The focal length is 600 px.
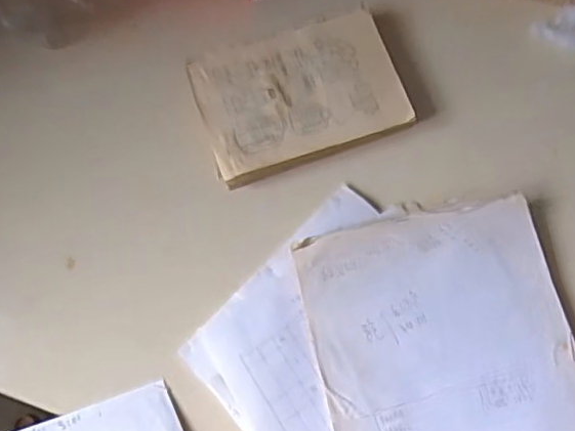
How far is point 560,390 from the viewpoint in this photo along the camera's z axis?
47.0 cm

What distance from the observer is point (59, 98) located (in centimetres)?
62.9

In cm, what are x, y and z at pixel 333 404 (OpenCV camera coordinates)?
(3.7, 15.1, 47.8)

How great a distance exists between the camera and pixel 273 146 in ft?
1.764

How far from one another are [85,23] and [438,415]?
1.643 ft

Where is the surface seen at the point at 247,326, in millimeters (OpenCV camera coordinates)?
(-33, 92, 505)

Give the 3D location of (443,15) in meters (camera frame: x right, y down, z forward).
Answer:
(0.154, -0.197, 0.585)

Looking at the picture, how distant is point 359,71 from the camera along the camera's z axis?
0.554 m

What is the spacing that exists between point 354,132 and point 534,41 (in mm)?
199

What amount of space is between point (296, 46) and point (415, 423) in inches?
13.81

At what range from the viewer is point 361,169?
1.809ft

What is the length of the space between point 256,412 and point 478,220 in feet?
0.802

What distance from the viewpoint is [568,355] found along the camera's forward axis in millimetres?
477

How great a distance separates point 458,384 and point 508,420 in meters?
0.047

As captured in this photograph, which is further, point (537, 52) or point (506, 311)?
point (537, 52)

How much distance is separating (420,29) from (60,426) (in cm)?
48.0

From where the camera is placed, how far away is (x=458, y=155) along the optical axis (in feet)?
1.780

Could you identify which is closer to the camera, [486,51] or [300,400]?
[300,400]

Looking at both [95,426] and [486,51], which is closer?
[95,426]

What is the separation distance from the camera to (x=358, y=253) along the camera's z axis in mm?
510

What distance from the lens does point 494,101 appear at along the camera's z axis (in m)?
0.548
